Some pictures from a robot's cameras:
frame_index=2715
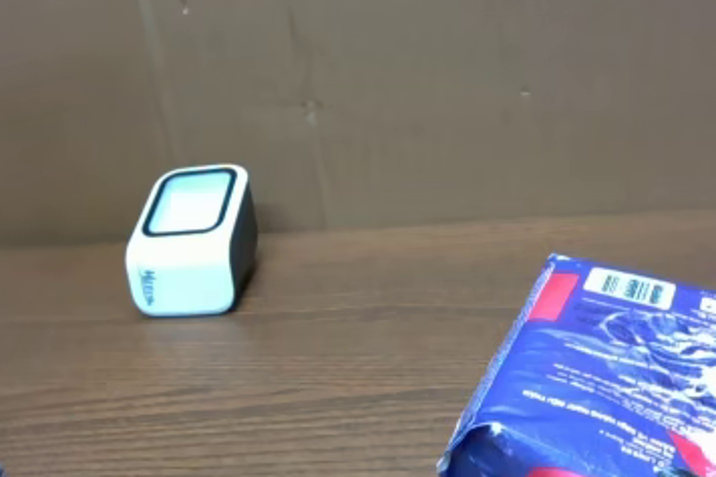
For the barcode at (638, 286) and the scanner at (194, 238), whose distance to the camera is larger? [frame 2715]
the scanner

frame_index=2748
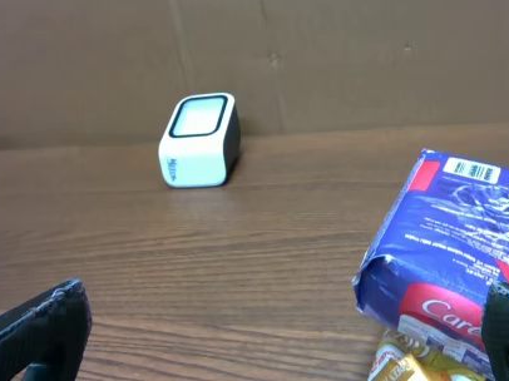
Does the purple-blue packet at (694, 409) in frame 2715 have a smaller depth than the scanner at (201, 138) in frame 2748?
yep

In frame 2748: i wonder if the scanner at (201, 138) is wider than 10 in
nope

